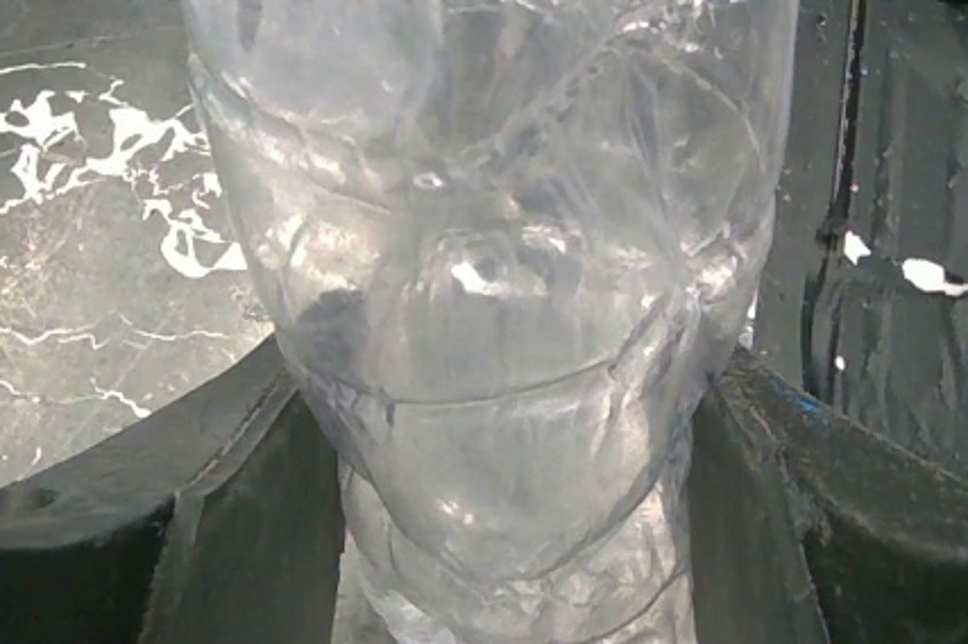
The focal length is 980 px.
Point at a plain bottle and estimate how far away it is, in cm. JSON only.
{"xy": [495, 60], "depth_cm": 7.5}
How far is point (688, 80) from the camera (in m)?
0.085
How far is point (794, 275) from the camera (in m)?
0.376
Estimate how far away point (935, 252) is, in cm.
38.3
